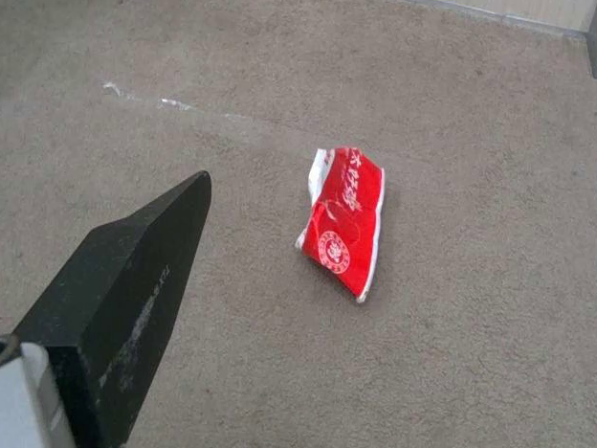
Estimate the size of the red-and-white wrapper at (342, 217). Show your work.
Actual span ~ 15.1 cm
Edge pixels: (332, 271), (356, 148)
Span in the image = sqrt((356 - 332)**2 + (271 - 148)**2) = 125 px
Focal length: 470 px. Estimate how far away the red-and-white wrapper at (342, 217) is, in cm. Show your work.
Distance = focal length * actual span / span in the image = 470 * 15.1 / 125 = 56.8 cm
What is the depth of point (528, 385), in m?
0.484
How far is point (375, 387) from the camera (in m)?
0.462
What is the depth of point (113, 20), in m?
0.809
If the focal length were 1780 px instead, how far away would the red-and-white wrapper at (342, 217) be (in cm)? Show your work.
Distance = focal length * actual span / span in the image = 1780 * 15.1 / 125 = 215.0 cm
